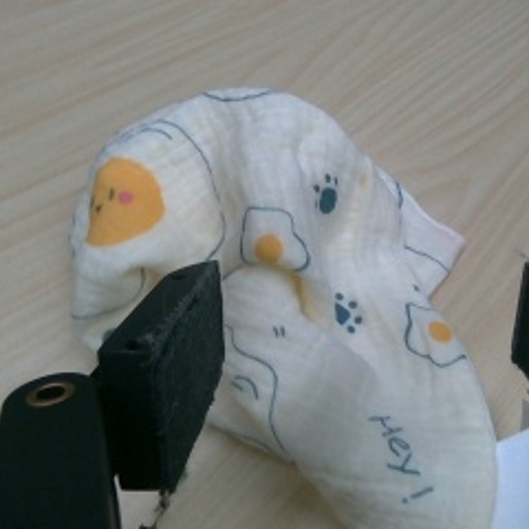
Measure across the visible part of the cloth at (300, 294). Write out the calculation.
Physical size ≈ 16.7 cm
Edges: (100, 156), (495, 430)
Size in the image = √((495 - 100)² + (430 - 156)²) = 481 px
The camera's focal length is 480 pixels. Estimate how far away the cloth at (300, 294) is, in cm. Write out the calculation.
Distance = focal length × physical size / size in the image = 480 × 16.7 / 481 = 16.7 cm
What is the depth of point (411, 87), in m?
0.29
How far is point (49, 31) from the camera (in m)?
0.27
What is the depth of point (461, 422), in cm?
15.8
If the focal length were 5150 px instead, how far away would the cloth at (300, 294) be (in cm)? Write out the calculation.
Distance = focal length × physical size / size in the image = 5150 × 16.7 / 481 = 178.8 cm
